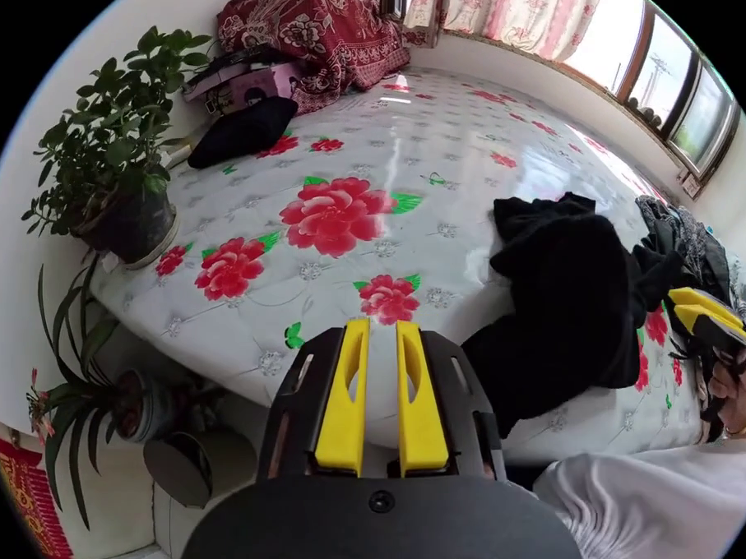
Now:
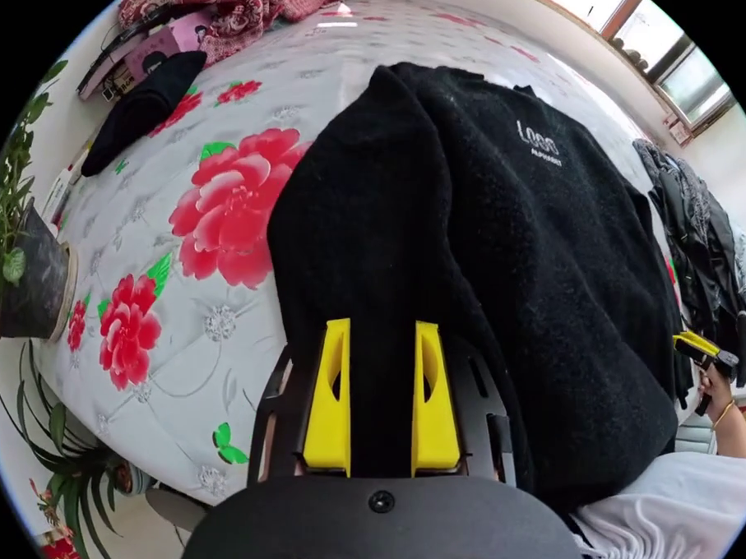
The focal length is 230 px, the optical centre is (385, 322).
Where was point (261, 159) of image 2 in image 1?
[346, 194]
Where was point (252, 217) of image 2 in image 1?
[339, 223]
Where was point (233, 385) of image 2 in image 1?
[311, 303]
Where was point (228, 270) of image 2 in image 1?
[320, 246]
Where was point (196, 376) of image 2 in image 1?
[285, 296]
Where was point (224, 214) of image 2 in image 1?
[321, 218]
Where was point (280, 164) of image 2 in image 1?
[358, 199]
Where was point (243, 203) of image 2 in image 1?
[334, 215]
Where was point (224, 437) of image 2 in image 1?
[294, 331]
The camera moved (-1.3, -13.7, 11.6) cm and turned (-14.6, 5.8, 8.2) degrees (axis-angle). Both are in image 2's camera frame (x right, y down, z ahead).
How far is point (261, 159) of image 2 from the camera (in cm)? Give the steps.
In image 1: (346, 194)
Lens distortion: too large to triangulate
Depth ≈ 20.0 cm
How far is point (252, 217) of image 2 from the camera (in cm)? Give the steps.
In image 1: (339, 223)
Lens distortion: too large to triangulate
Depth ≈ 19.0 cm
